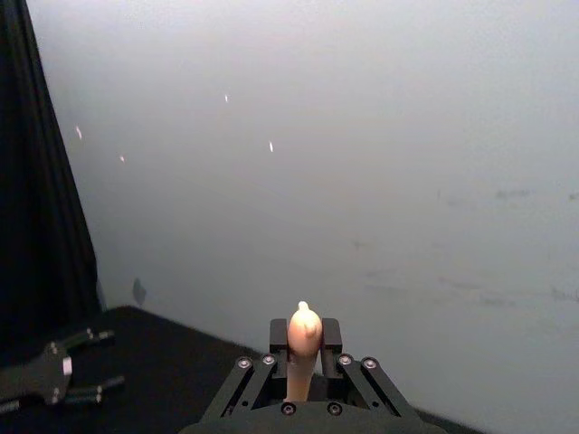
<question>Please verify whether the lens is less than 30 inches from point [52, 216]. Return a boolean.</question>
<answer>false</answer>
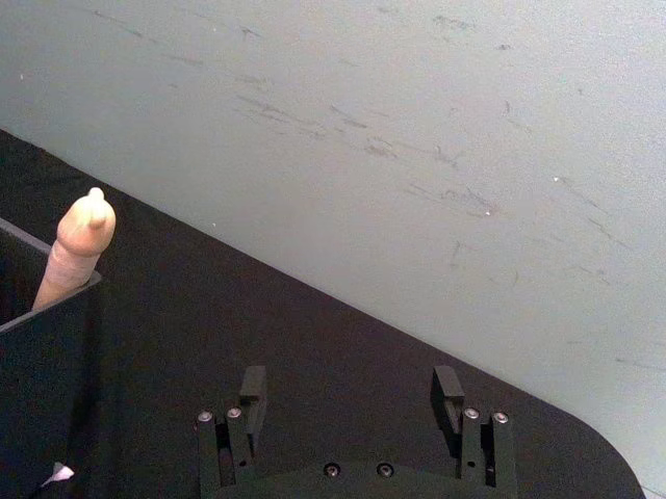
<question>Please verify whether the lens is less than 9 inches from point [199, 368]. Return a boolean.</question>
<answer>false</answer>
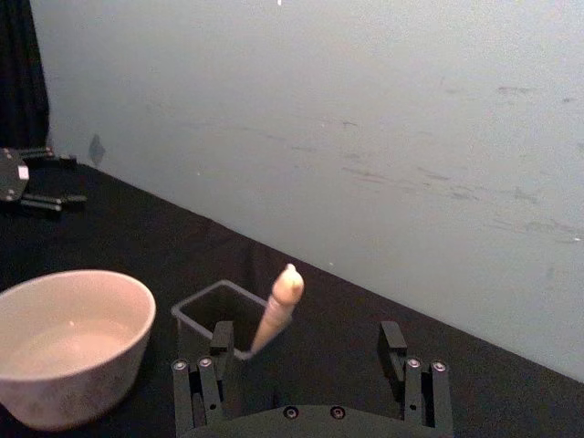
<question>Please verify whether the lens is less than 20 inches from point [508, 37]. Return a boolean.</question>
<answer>true</answer>
